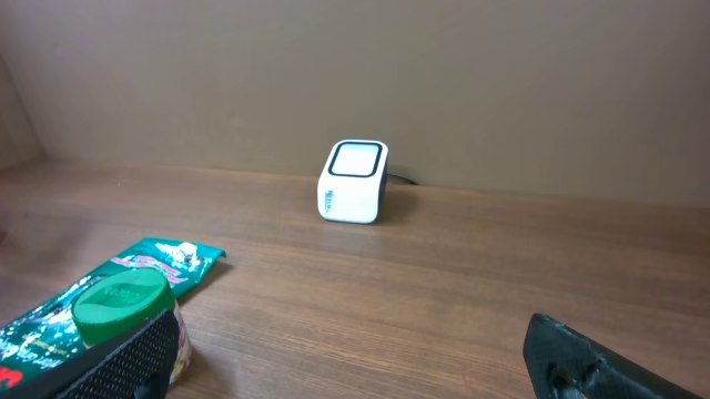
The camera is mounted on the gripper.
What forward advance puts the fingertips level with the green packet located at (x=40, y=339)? 16.6 centimeters.
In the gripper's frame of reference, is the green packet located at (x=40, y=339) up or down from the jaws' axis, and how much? In gripper coordinates, the vertical correction needed to align with the green packet located at (x=40, y=339) is 17.9 centimeters down.
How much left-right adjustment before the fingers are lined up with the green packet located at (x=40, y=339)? Roughly 28.2 centimeters to the left for the green packet located at (x=40, y=339).
